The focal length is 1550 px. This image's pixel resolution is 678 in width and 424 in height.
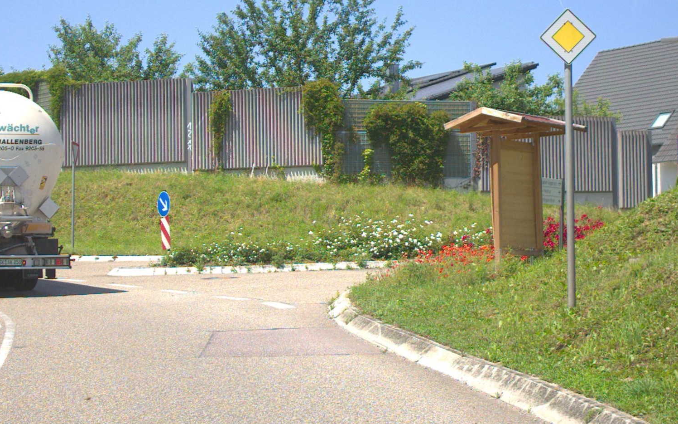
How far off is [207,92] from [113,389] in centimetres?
4106

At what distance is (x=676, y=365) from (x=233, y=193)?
130 ft

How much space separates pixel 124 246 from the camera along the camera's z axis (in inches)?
1836

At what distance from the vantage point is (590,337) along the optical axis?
1406cm

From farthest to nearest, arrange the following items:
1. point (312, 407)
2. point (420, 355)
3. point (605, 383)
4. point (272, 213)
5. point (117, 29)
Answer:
point (117, 29)
point (272, 213)
point (420, 355)
point (312, 407)
point (605, 383)

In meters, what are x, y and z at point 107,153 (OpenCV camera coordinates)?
(-8.16, -2.06, 54.50)

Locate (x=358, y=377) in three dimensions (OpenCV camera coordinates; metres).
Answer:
(0.17, 1.46, 13.79)

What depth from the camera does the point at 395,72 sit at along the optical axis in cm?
5785

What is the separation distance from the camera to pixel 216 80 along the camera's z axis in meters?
55.4

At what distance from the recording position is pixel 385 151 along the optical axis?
52297 millimetres

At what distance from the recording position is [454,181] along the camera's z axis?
5275 centimetres

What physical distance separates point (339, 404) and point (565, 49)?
5.25 meters

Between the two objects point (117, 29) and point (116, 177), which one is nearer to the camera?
point (116, 177)

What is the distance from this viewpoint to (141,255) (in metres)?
42.5

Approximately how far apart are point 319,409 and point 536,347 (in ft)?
10.8

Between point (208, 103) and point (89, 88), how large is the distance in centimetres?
452

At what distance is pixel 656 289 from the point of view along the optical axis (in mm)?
14311

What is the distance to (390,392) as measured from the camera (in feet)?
41.7

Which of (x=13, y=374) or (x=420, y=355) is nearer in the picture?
(x=13, y=374)

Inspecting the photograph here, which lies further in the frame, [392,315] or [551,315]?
[392,315]

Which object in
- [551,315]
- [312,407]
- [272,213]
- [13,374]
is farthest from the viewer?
[272,213]

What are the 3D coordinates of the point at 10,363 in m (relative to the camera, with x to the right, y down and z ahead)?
(-3.26, 1.49, 15.30)

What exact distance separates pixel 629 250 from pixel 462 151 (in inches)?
1302
